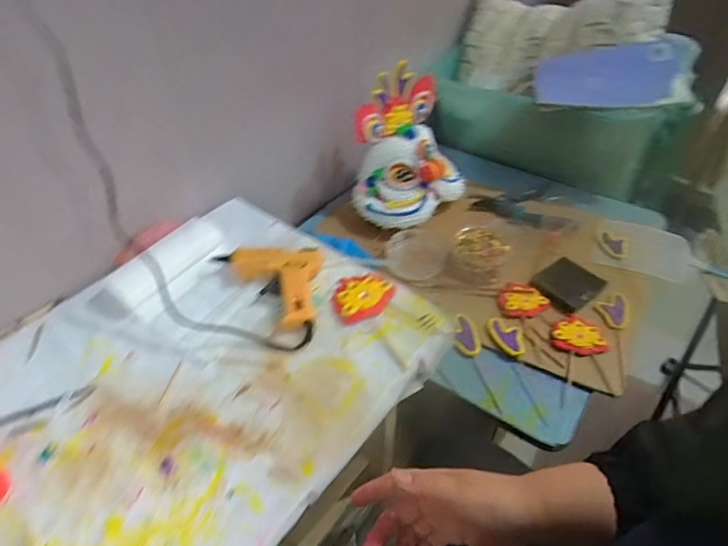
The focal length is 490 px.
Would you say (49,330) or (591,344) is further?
(591,344)

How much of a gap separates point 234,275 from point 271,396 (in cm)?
19.8

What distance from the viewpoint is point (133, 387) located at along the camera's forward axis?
558mm

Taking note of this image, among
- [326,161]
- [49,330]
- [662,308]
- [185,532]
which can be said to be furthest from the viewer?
[662,308]

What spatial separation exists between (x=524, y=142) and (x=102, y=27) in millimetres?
882

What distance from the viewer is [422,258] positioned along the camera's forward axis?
2.941 ft

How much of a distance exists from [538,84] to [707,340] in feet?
2.370

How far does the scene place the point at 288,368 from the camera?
0.565 metres

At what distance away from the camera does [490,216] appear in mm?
1003

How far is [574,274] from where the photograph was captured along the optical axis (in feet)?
2.772

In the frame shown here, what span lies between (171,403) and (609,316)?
66.6 centimetres

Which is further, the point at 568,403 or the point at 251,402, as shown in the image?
the point at 568,403

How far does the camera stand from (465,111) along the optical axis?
3.653ft

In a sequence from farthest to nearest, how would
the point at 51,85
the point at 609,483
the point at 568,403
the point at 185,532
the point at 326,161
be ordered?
1. the point at 326,161
2. the point at 568,403
3. the point at 51,85
4. the point at 185,532
5. the point at 609,483

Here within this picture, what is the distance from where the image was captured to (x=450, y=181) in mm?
997

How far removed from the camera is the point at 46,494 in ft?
1.549

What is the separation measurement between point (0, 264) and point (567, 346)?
76.6 centimetres

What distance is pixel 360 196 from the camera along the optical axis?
0.954 meters

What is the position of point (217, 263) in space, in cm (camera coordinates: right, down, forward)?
(-19.8, -1.2, 66.1)

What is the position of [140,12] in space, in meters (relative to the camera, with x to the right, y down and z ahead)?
(-0.269, -0.314, 0.591)

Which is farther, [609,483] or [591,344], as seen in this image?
[591,344]

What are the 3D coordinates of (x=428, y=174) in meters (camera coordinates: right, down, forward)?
(0.123, -0.188, 0.938)

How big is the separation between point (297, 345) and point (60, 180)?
317 mm
